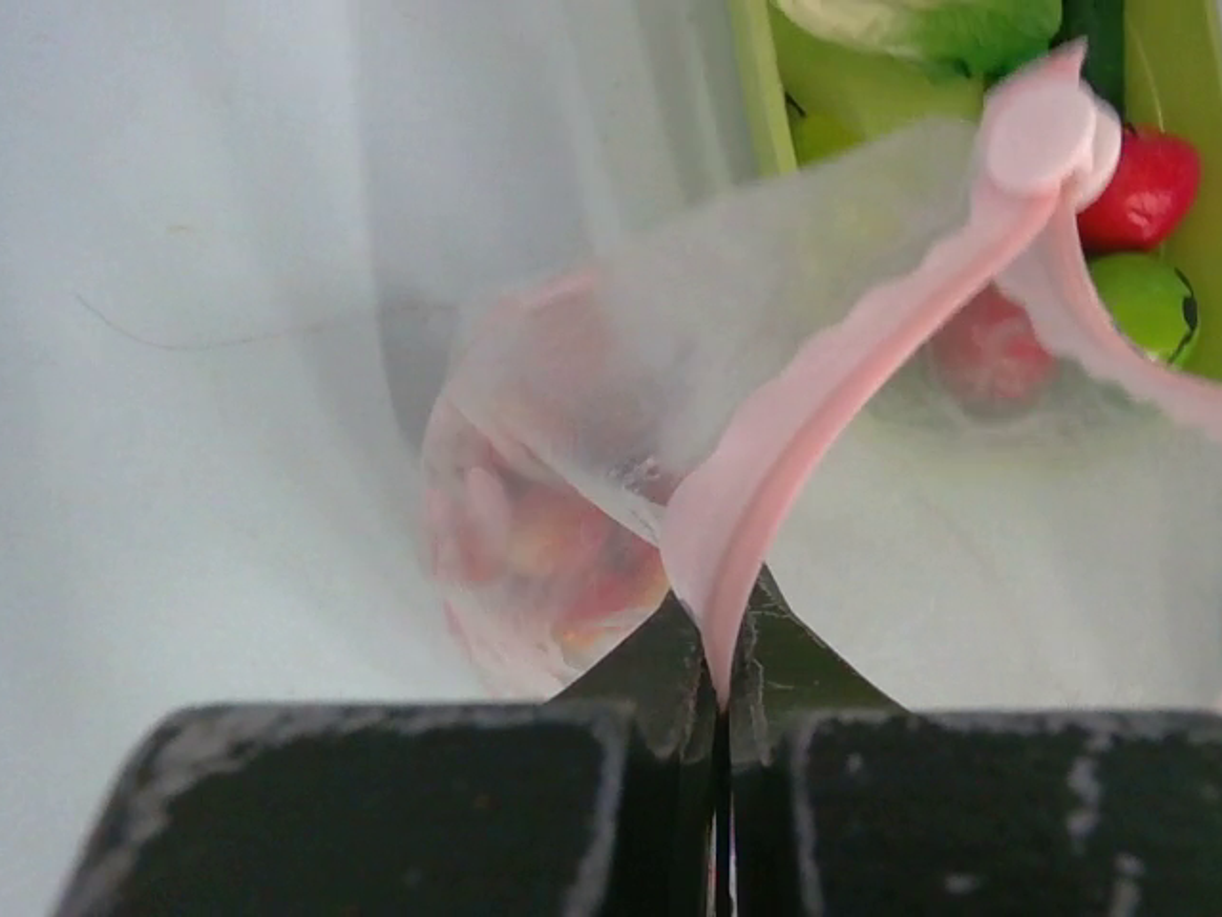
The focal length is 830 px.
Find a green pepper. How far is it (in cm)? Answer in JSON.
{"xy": [1144, 306], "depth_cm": 43.8}
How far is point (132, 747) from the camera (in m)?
0.344
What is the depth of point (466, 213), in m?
0.396
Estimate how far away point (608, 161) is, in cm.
42.0
